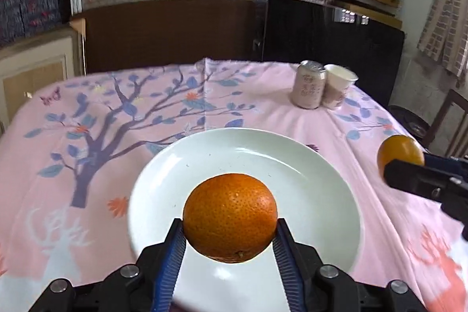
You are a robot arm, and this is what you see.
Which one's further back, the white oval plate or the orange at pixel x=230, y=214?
white oval plate
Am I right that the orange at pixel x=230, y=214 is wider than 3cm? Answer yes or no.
Yes.
